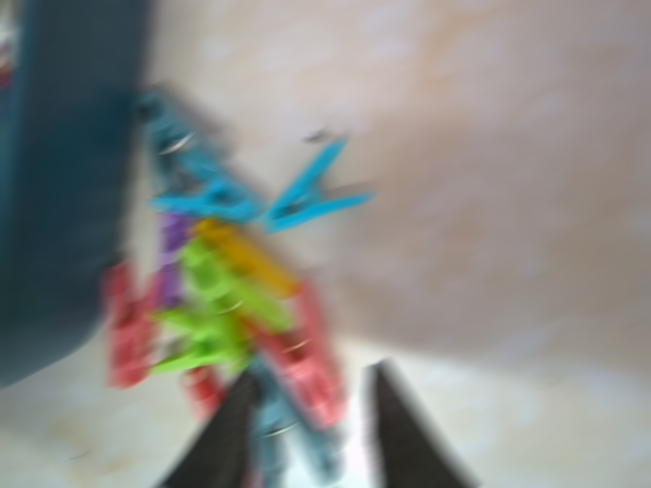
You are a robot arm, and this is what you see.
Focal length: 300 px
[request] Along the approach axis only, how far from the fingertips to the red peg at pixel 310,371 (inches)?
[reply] 1.0 in in the pointing direction.
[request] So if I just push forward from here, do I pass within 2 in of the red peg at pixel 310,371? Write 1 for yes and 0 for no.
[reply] 1
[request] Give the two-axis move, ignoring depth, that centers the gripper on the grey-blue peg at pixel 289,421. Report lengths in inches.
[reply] The offset is 0.5 in to the left and 1.7 in down.
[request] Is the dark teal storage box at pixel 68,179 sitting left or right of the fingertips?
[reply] Left.
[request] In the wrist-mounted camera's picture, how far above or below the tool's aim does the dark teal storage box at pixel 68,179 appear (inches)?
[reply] Nudge it 1.9 in up.
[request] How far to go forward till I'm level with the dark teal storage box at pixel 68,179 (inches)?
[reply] Approximately 2.0 in.
